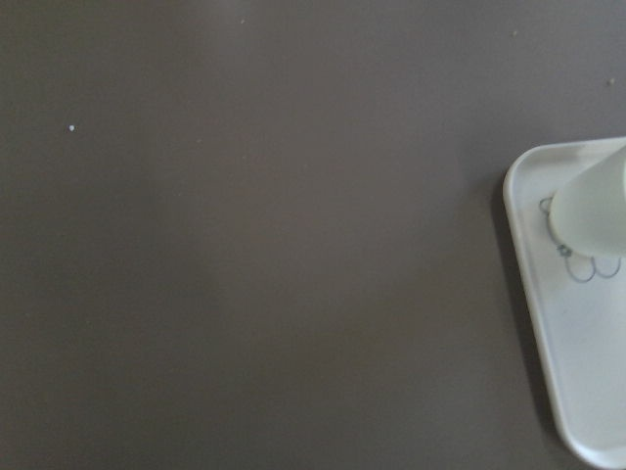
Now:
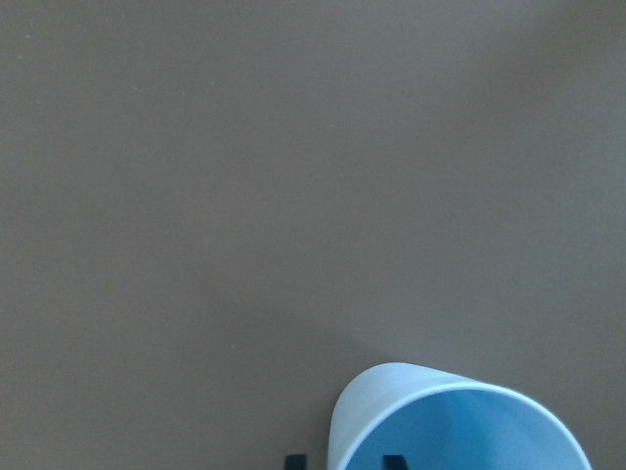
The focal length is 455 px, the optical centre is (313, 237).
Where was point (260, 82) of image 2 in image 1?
[116, 331]
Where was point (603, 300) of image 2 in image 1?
out of view
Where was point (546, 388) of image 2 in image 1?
out of view
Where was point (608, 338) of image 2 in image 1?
out of view
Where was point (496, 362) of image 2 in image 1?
out of view
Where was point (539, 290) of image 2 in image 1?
out of view
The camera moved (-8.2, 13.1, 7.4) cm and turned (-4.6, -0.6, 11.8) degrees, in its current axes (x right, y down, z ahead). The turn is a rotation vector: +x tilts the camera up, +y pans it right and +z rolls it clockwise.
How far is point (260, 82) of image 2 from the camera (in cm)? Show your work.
Same point in image 1: (116, 331)
Lens distortion: small
Corrected for the turn = (116, 331) rotated by (4.6, 0.6, -11.8) degrees = (144, 330)
Parallax in y = 330 - 82 = 248 px
Pixels from centre = 330 - 237 = 93 px
Depth = (focal length · move down - pixels from centre · move ahead) / parallax = (455 · 13.1 - 93 · 7.4) / 248 = (5960.5 - 688.2) / 248 = 5272.3 / 248 = 21.3 cm
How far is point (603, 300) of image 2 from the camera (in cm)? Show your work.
Same point in image 1: out of view, so can't triangulate
Depth by eye ≈ 21.5 cm
